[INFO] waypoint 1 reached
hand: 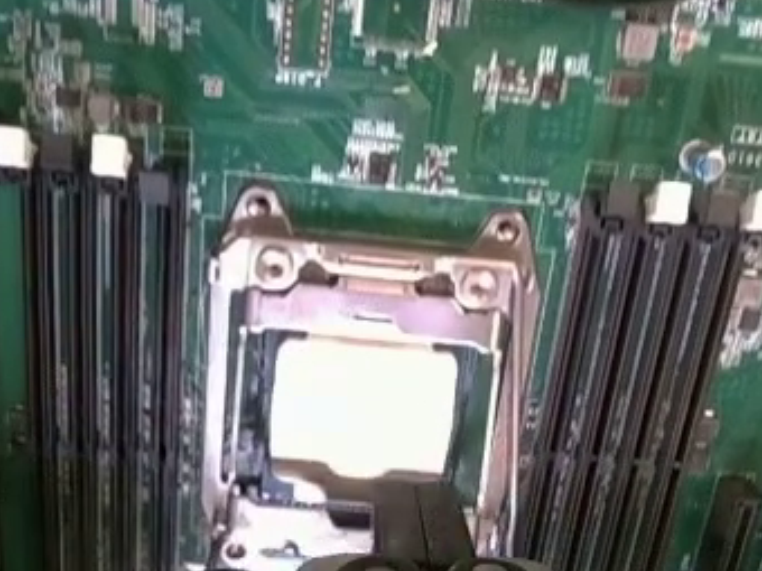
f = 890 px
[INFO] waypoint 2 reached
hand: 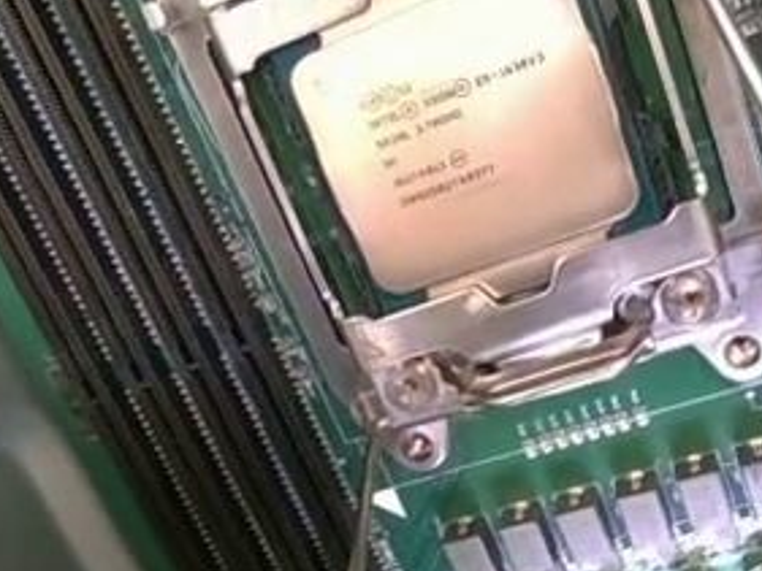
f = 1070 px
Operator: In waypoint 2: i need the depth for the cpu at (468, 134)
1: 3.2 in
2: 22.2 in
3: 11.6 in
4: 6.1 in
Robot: 4
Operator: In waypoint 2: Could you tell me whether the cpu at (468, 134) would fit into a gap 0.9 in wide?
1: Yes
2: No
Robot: 2
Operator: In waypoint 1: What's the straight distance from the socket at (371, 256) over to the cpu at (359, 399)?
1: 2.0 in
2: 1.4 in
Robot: 2
